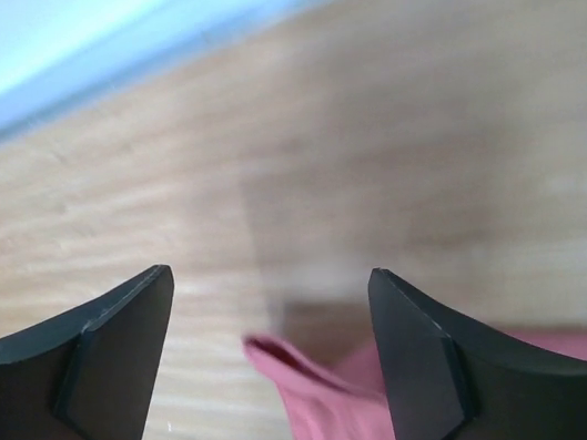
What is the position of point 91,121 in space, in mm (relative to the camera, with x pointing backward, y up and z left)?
(-235, 55, 112)

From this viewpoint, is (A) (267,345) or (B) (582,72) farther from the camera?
(A) (267,345)

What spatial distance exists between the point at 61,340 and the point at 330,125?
0.12m

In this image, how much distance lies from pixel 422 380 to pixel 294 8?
5.65 inches

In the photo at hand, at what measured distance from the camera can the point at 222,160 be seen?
198 mm

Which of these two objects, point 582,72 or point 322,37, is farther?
point 322,37

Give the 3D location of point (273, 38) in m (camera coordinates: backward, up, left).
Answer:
(-0.177, 0.074, 0.008)

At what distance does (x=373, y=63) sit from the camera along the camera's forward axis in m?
0.16

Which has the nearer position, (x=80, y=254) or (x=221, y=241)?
(x=221, y=241)

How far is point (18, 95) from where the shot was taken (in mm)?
256

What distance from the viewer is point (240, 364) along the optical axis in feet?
0.69

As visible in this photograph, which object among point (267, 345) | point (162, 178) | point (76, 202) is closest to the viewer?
point (267, 345)

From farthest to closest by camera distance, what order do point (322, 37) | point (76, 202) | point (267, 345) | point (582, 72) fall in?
point (76, 202) → point (267, 345) → point (322, 37) → point (582, 72)

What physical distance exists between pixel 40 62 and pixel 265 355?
0.661ft

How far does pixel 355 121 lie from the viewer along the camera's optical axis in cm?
16.6

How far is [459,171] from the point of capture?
0.498ft

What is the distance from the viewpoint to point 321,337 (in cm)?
18.6

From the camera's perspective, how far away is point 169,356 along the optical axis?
233 millimetres

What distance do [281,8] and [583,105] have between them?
0.372 ft

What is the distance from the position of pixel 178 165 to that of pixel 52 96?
10.2cm

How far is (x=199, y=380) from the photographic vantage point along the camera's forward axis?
0.737 feet

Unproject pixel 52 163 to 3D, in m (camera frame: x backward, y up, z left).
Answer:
(-0.257, 0.034, 0.146)

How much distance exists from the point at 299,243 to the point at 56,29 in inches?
6.41
